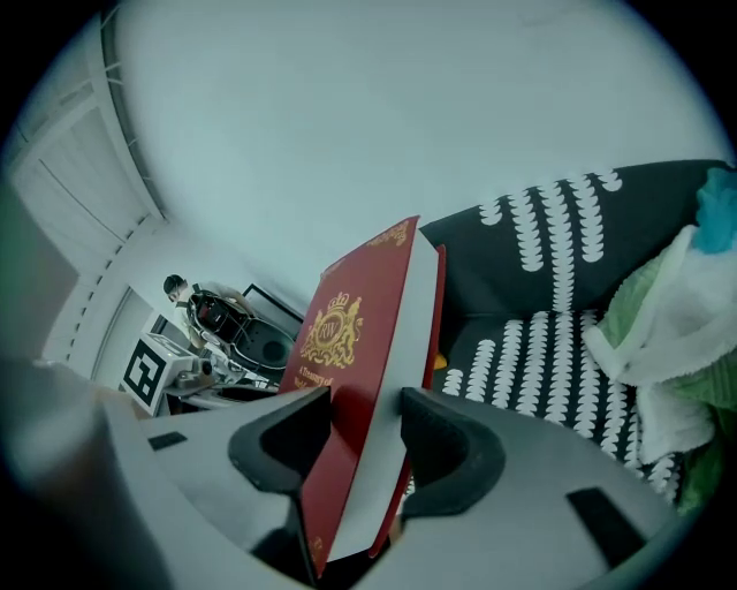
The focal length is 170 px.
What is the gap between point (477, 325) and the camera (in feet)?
1.416

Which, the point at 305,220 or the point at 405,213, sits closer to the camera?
the point at 405,213

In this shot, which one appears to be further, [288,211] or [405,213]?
[288,211]

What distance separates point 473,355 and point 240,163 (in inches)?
37.95

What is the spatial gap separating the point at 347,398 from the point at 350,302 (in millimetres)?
64

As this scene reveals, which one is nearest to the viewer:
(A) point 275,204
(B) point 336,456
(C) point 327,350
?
(B) point 336,456

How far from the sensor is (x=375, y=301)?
0.112 meters

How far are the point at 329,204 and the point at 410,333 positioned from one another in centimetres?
51.6

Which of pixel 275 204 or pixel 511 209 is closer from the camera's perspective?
pixel 511 209

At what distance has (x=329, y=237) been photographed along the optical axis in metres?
0.610

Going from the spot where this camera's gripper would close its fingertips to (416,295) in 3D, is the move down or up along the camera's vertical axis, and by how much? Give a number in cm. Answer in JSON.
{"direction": "up", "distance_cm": 5.5}

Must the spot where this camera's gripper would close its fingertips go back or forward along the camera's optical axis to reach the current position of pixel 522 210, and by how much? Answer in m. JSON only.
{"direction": "forward", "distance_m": 0.131}

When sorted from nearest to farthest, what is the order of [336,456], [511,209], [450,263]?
1. [336,456]
2. [511,209]
3. [450,263]

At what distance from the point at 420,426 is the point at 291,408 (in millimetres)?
59

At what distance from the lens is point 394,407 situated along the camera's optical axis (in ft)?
0.295

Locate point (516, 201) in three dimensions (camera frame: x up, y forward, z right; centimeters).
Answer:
(17.7, 23.6, 26.5)

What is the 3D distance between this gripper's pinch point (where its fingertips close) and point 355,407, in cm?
1.8

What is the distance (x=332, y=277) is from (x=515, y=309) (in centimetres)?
46.6

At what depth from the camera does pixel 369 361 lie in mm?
98

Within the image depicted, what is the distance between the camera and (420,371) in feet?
0.337

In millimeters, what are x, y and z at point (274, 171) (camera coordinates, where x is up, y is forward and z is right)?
(405, 440, -298)

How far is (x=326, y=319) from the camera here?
135mm

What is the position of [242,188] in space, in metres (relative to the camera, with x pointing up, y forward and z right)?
(0.456, 0.555, -0.521)

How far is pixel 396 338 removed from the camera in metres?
0.097

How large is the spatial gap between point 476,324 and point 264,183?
0.821 meters

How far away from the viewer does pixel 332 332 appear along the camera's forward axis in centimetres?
12.5

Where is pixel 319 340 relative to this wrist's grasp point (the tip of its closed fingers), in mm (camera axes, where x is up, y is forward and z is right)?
(21, 24, -31)
